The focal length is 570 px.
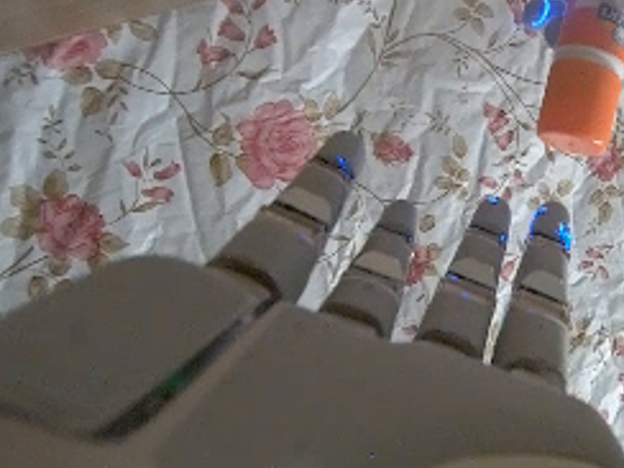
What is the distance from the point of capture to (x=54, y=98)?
1.995 ft

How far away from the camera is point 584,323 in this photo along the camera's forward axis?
65.9 centimetres

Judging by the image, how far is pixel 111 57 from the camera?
608mm

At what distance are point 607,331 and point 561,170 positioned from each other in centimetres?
20.3

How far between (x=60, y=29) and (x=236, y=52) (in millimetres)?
137

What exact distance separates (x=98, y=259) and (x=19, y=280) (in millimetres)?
61

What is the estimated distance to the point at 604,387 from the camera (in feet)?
2.182

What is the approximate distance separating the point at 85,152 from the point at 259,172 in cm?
14.5

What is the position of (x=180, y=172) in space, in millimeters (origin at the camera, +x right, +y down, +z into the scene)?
(-115, -56, 622)

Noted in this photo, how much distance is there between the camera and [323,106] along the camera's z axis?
0.627 m

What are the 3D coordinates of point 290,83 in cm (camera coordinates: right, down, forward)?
(-1.7, -14.3, 62.0)

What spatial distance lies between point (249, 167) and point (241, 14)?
139 mm

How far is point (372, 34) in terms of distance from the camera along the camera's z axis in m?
0.625

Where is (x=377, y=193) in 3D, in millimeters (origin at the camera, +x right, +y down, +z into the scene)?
(73, -42, 640)

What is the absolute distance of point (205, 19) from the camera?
0.609 m

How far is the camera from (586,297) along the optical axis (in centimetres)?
65.5

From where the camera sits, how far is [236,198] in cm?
62.7

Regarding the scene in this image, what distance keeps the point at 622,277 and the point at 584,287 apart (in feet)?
0.174
